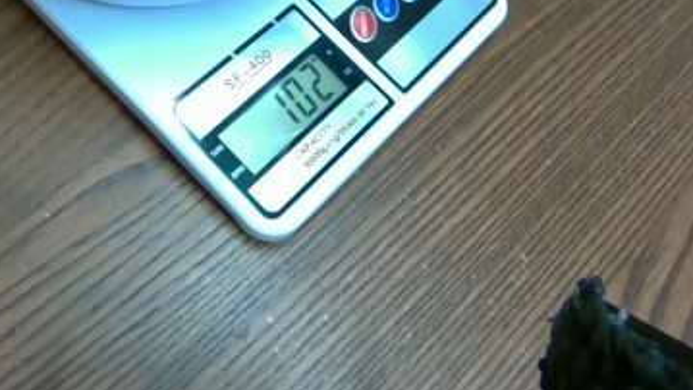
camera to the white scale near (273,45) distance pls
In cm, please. 24
